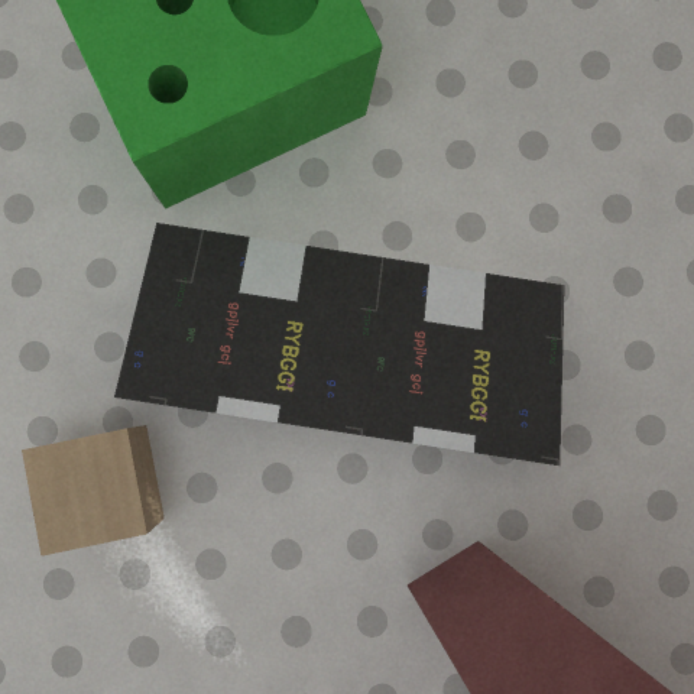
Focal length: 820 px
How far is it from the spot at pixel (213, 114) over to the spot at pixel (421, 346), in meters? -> 0.097 m
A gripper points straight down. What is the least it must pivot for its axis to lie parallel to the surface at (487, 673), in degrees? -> 0°
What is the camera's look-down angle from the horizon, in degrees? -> 85°
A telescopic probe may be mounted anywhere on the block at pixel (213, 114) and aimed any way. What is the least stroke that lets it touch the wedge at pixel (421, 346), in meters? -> 0.005 m
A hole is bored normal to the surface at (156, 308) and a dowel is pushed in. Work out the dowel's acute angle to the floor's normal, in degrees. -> 18°
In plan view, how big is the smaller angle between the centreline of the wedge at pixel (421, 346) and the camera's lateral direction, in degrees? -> 9°
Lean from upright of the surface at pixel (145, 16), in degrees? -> 90°
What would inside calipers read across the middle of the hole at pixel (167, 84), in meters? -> 0.011 m
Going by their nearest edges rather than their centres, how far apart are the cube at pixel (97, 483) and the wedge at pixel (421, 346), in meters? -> 0.008 m
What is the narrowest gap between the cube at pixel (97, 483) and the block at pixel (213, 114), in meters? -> 0.072 m
